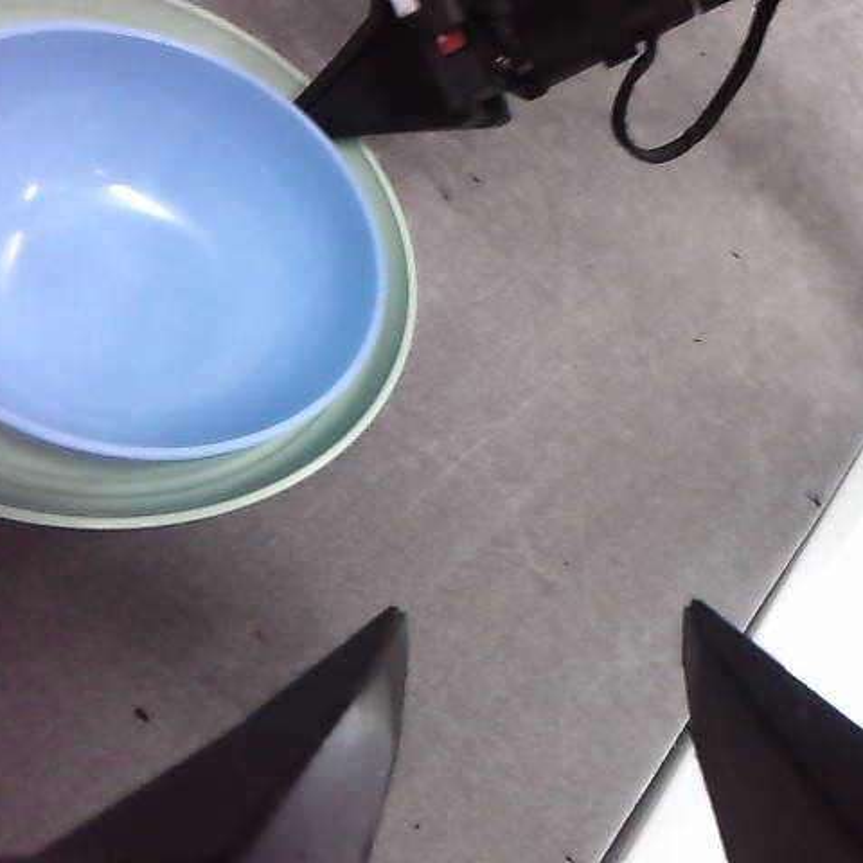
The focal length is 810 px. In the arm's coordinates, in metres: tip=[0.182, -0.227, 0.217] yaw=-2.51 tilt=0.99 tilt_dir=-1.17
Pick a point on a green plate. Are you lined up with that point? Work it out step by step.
Green plate: at (20, 477)
Where the gripper would land if it went straight down: (359, 828)
Error right in the picture: about -0.117 m
Error up in the picture: about 0.079 m
Picture right, in the arm's axes = (cos(yaw), sin(yaw)) = (cos(-2.51), sin(-2.51)) = (-0.807, -0.590)
Picture up, in the arm's axes = (-sin(yaw), cos(yaw)) = (0.590, -0.807)
Move = error right * picture right + error up * picture up = -0.117 * (-0.807, -0.590) + 0.079 * (0.590, -0.807) = (0.141, 0.005) m
Target = tip + move = (0.182, -0.227) + (0.141, 0.005) = (0.323, -0.222) m
Distance to move = sqrt(0.141^2 + 0.005^2) = 0.141 m
Lined up (within 0.02 m)? 0.141 >= 0.02, so no
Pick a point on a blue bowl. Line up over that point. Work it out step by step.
Blue bowl: at (171, 274)
Where the gripper would land if it went straight down: (359, 828)
Error right in the picture: about -0.097 m
Error up in the picture: about 0.172 m
Picture right, in the arm's axes = (cos(yaw), sin(yaw)) = (cos(-2.51), sin(-2.51)) = (-0.807, -0.590)
Picture up, in the arm's axes = (-sin(yaw), cos(yaw)) = (0.590, -0.807)
Move = error right * picture right + error up * picture up = -0.097 * (-0.807, -0.590) + 0.172 * (0.590, -0.807) = (0.180, -0.082) m
Target = tip + move = (0.182, -0.227) + (0.180, -0.082) = (0.362, -0.309) m
Distance to move = sqrt(0.180^2 + (-0.082)^2) = 0.198 m
Lined up already (within 0.02 m)? 0.198 >= 0.02, so no
